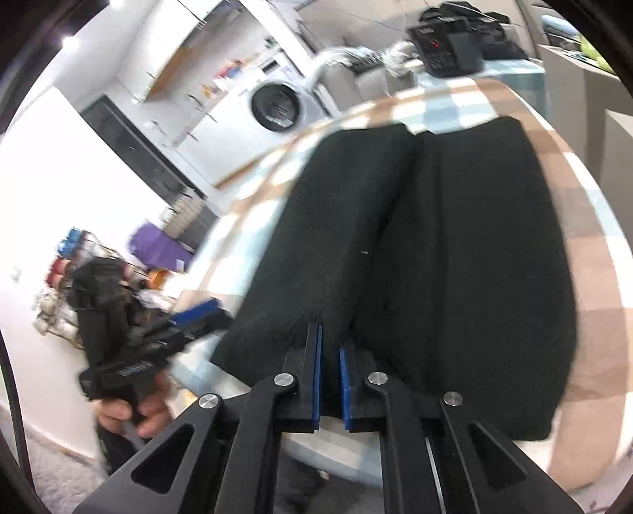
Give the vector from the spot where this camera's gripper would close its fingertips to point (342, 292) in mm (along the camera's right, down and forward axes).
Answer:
(11, -22, 46)

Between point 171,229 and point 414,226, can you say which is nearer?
point 414,226

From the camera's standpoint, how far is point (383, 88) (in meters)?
1.352

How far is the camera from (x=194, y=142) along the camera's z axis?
2283 mm

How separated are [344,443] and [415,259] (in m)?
0.147

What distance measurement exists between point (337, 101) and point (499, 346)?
2008mm

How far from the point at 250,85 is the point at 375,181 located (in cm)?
224.3

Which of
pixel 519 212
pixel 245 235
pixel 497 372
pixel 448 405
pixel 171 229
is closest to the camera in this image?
pixel 448 405

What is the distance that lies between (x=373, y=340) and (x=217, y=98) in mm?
2639

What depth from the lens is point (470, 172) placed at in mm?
204

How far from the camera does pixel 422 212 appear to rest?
20.6 centimetres

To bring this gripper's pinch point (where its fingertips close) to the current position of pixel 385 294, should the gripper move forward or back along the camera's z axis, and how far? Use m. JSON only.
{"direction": "forward", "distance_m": 0.051}

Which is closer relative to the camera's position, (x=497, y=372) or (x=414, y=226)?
(x=497, y=372)

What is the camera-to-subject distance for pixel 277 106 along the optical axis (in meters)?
1.782

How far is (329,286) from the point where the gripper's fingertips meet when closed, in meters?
0.060

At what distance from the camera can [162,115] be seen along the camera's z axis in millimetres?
2105

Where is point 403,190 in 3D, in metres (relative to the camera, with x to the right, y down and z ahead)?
(0.078, -0.082, 0.226)

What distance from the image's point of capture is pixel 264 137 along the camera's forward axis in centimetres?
211.8

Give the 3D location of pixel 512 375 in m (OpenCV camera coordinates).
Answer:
(0.117, 0.064, 0.107)

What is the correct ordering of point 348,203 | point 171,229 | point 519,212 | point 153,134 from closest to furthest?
point 519,212 → point 348,203 → point 171,229 → point 153,134

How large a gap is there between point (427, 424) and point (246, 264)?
32.6cm

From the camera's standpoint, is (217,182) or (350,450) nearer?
(350,450)

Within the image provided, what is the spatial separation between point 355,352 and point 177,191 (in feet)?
11.849

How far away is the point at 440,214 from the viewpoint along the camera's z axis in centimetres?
19.8

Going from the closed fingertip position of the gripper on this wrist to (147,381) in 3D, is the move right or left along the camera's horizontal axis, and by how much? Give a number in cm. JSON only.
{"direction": "left", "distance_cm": 17.4}

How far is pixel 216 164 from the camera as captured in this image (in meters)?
2.548

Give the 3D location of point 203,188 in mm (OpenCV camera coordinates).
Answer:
(-1634, -1113, 2776)
